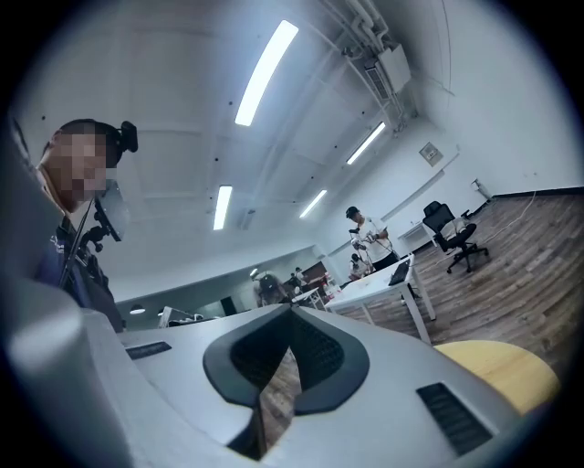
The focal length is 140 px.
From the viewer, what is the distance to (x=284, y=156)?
269.7 cm

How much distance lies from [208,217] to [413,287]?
17.280 ft

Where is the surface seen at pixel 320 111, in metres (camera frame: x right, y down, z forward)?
(0.608, -2.484, 2.245)

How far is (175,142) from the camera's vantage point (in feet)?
5.657

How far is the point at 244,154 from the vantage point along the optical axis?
260.0 centimetres

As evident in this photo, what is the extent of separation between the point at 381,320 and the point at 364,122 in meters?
4.210

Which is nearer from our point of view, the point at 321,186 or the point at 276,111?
the point at 276,111

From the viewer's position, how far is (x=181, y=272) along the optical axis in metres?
3.055

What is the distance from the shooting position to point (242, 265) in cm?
407.7

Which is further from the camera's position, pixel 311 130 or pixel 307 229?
pixel 307 229

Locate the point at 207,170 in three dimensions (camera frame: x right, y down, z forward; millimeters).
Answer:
(-1768, -1343, 2523)

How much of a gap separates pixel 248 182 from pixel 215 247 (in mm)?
2166

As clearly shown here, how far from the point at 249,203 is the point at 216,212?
149.2 centimetres

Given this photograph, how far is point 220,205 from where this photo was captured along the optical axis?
234.3cm

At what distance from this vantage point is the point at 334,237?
219.83 inches

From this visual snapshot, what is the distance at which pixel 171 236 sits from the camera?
3240 millimetres

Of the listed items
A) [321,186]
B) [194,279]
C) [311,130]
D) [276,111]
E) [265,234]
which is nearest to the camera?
[276,111]
